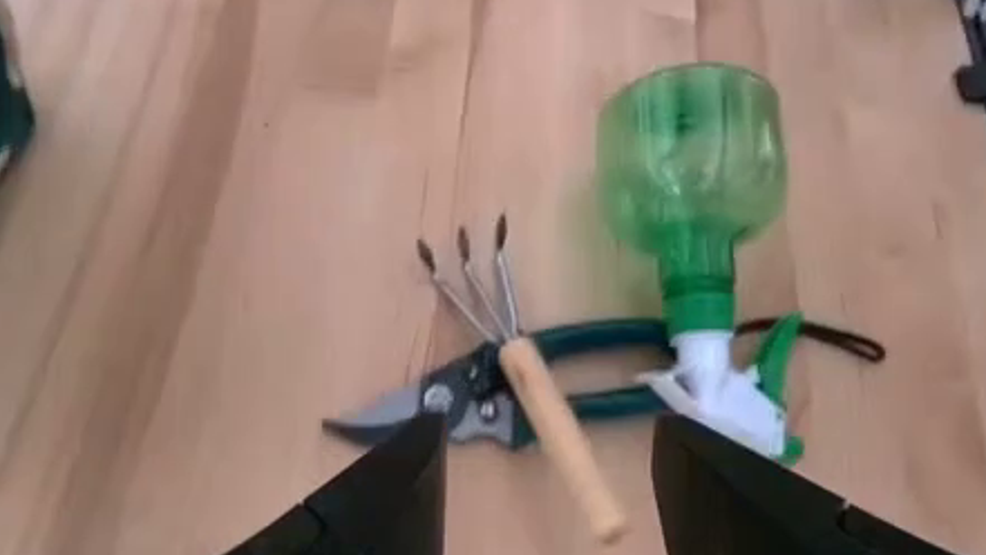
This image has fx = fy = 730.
For the fingers to point right at the green spray bottle at (689,164), the wrist-cam view says move up.
To line the gripper up with the green spray bottle at (689,164), it needs to move 7.7 cm to the right.
The forward offset of the green spray bottle at (689,164) from the gripper's fingertips along the gripper's axis is 22.6 cm.
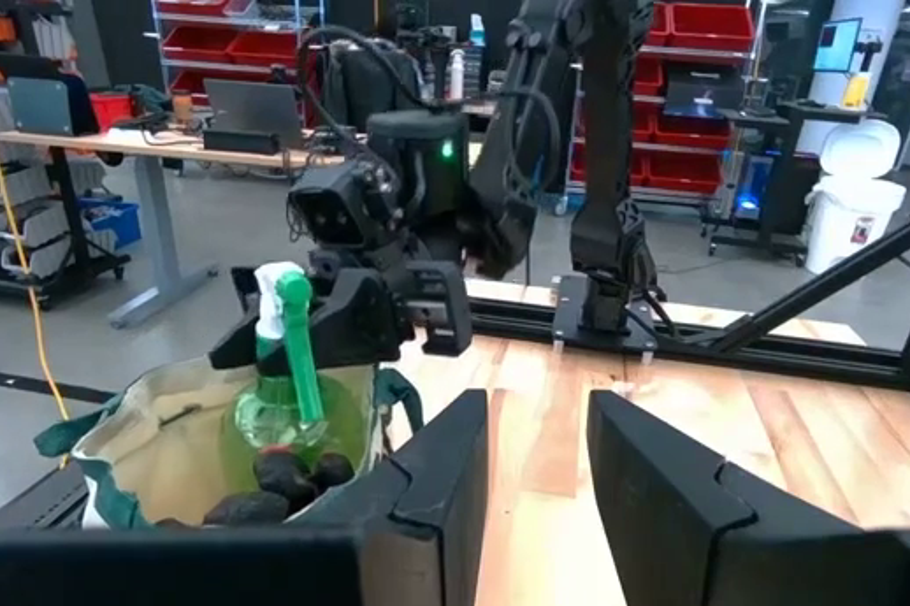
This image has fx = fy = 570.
To line the gripper up with the green spray bottle at (283,385), it needs to move 12.2 cm to the left.
The forward offset of the green spray bottle at (283,385) from the gripper's fingertips along the gripper's axis is 17.9 cm.
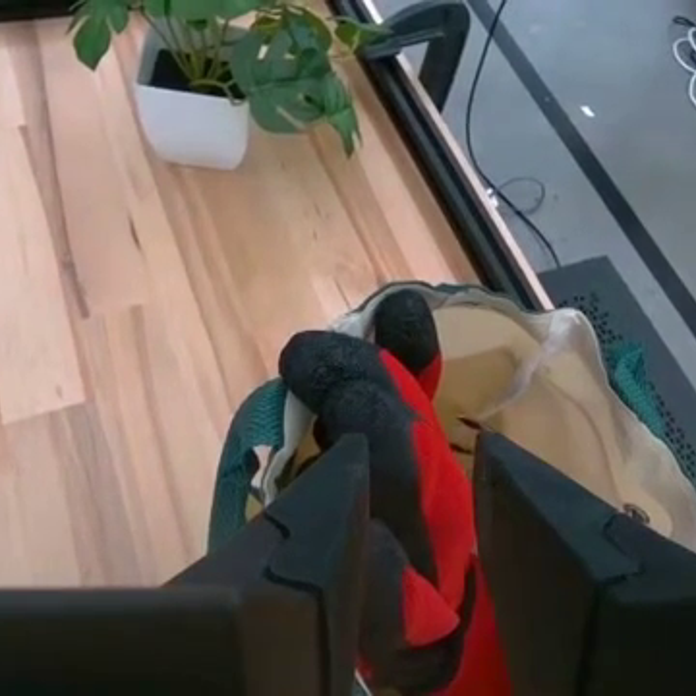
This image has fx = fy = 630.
To line the gripper up with the bag at (602,435), it needs to move 8.2 cm to the right.
The forward offset of the red-and-black glove at (401,482) from the gripper's fingertips along the gripper's axis is 6.1 cm.
